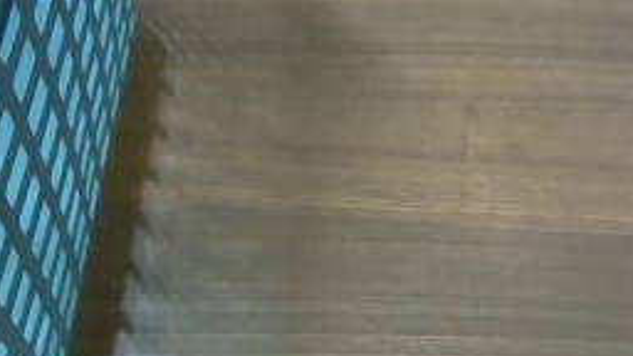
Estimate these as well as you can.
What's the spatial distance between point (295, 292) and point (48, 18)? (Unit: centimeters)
Roughly 23.6 centimeters
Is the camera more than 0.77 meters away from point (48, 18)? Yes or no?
No
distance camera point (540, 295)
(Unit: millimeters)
Roughly 508 millimeters
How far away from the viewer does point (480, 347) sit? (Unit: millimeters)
Roughly 489 millimeters
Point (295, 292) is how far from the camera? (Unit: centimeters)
Roughly 51.0 centimeters
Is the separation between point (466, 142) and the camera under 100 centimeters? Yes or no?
Yes
